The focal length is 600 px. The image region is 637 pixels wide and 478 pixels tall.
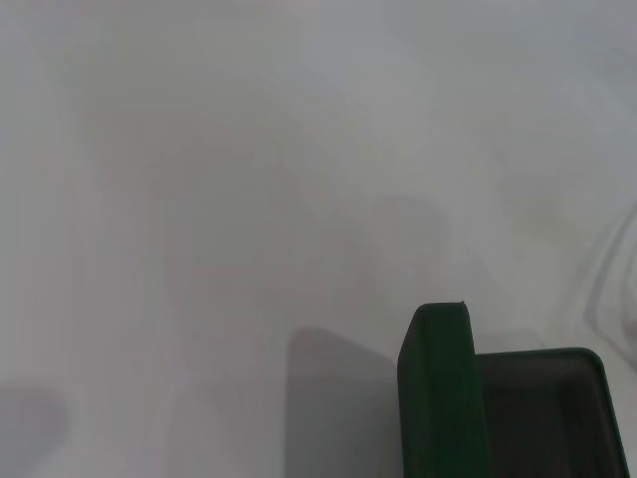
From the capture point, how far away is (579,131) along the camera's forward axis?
1.263 feet

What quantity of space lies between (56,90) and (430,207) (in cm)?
19.5

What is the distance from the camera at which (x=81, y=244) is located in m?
0.260

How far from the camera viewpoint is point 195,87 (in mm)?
314

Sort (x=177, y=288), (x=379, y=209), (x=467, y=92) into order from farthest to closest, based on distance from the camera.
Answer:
(x=467, y=92), (x=379, y=209), (x=177, y=288)

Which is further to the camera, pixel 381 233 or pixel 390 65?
pixel 390 65

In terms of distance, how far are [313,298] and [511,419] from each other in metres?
0.103

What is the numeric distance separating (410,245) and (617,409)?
129 millimetres

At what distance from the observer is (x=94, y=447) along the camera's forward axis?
22.8 centimetres

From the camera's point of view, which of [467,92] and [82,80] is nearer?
[82,80]

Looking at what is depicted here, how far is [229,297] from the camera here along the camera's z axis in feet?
0.883

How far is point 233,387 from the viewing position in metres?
0.252

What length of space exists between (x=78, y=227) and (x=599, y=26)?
1.273 feet

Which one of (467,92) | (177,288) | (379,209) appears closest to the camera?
(177,288)

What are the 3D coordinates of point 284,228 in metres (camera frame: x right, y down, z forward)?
(-0.013, -0.006, 0.292)

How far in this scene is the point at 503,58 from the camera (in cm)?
39.5

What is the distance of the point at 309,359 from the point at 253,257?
0.054 metres

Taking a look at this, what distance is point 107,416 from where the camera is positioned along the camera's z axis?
0.234m

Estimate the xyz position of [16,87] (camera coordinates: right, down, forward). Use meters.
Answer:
(-0.137, -0.072, 0.285)

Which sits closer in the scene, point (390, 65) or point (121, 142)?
point (121, 142)

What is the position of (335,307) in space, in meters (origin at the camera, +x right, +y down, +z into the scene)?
(0.011, 0.031, 0.282)

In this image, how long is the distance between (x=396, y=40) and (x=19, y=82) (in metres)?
0.213

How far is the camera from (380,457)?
0.841 feet
